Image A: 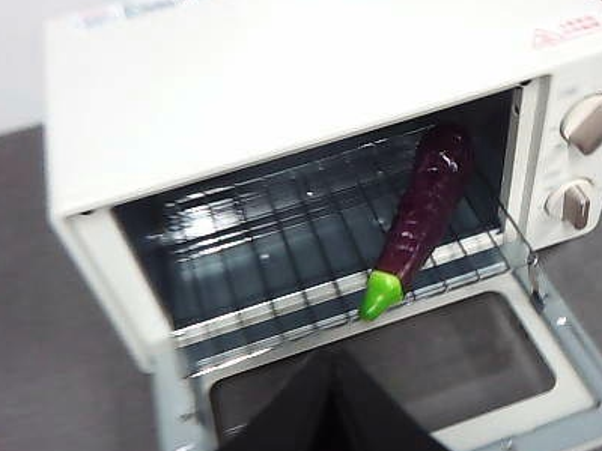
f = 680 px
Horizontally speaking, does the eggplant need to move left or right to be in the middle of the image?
left
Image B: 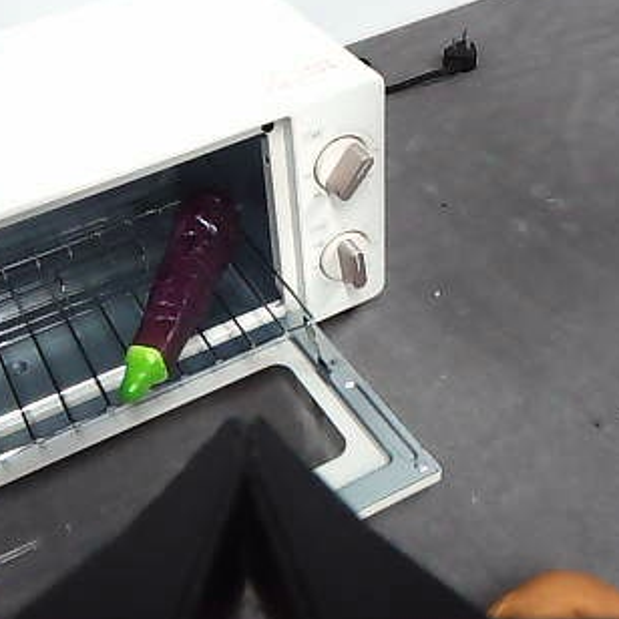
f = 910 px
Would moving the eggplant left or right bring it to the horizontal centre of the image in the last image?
right
